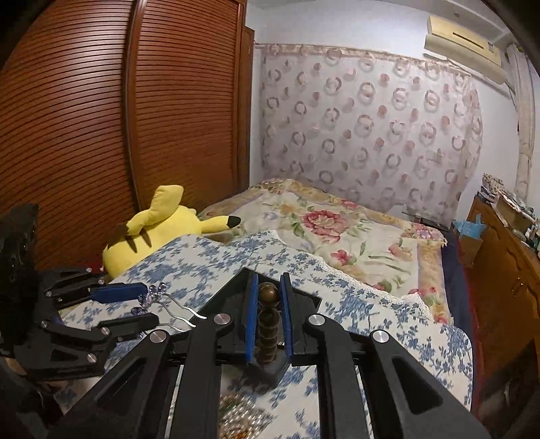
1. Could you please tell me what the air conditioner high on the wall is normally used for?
Cooling the room
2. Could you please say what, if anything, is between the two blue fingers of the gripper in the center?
There is a brown, beaded-looking item between the blue fingers.
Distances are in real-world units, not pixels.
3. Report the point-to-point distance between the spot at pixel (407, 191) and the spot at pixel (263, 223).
151.5 cm
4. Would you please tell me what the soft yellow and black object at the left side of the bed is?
A plush toy
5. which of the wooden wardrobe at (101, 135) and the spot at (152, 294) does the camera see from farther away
the wooden wardrobe
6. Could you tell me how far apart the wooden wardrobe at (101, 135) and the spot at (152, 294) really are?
79.1 cm
